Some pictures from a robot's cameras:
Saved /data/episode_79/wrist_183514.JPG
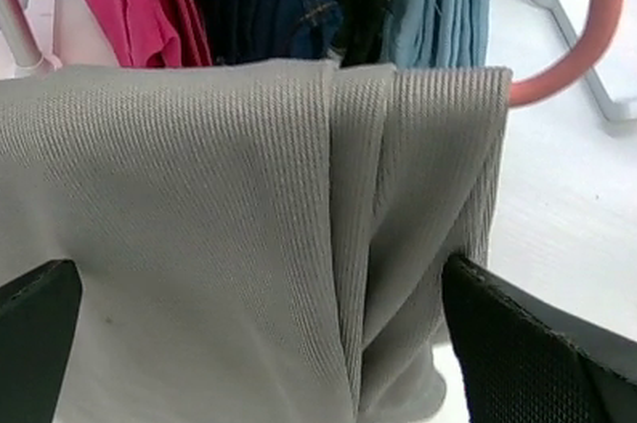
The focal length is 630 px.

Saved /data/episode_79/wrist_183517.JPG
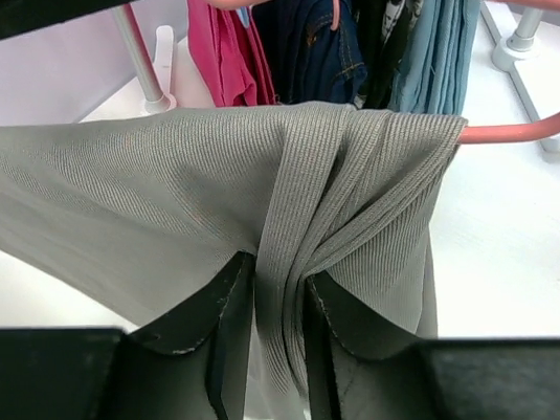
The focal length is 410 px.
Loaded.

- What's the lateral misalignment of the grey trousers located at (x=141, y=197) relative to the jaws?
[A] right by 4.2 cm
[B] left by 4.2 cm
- B
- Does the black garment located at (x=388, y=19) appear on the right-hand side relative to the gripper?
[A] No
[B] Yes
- B
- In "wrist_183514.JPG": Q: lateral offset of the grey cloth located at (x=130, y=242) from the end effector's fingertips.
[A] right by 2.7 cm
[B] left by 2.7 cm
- B
